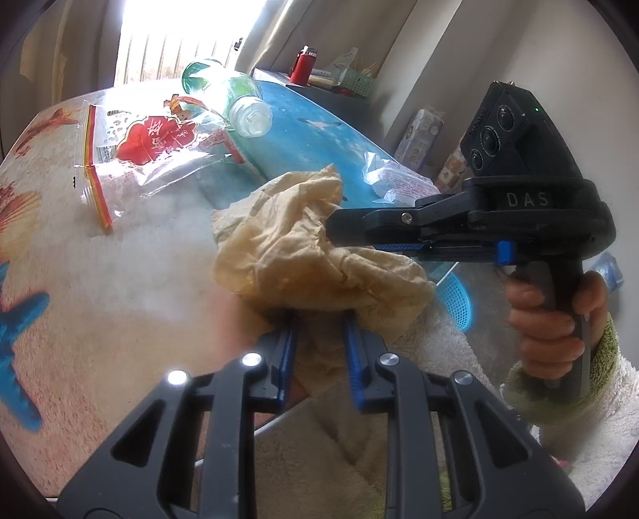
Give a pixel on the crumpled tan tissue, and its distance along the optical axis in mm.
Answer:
[304, 252], 103 mm

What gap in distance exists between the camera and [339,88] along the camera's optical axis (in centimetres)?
104.5

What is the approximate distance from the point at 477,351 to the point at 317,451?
94.6 centimetres

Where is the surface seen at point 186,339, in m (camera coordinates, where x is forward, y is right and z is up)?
(0.101, -0.065, -0.041)

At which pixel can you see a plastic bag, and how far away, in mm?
(160, 147), 161 mm

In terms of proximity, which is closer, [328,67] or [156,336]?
[156,336]

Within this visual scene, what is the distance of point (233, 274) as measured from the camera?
0.370 ft

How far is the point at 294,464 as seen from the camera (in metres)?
0.139

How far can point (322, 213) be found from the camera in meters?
0.129

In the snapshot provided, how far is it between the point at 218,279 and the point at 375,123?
4.896 feet

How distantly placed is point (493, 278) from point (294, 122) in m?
1.488

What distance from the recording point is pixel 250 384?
69mm

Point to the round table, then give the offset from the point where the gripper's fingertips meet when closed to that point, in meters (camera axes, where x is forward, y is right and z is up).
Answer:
[120, 260], offset (-0.022, -0.118, 0.032)

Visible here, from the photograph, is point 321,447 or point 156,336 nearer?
point 156,336

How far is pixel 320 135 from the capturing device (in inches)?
12.90

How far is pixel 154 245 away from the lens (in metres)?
0.124

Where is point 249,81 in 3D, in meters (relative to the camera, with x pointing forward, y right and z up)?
(0.207, -0.077, 0.186)

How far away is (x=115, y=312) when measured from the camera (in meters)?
0.090

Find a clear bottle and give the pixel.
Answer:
(236, 100)

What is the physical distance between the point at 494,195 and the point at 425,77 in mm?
1429

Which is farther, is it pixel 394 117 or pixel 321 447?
pixel 394 117
